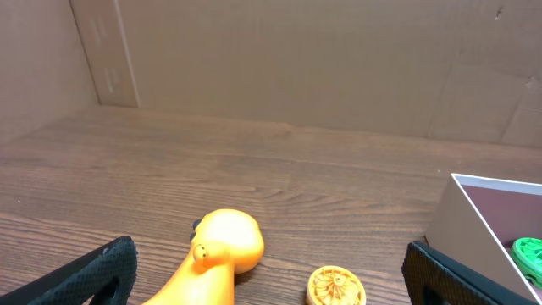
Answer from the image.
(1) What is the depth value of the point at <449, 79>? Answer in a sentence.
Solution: I'd say 52 cm.
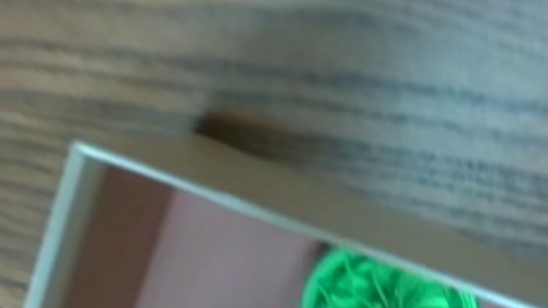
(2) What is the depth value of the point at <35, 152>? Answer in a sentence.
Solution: I'd say 21 cm.
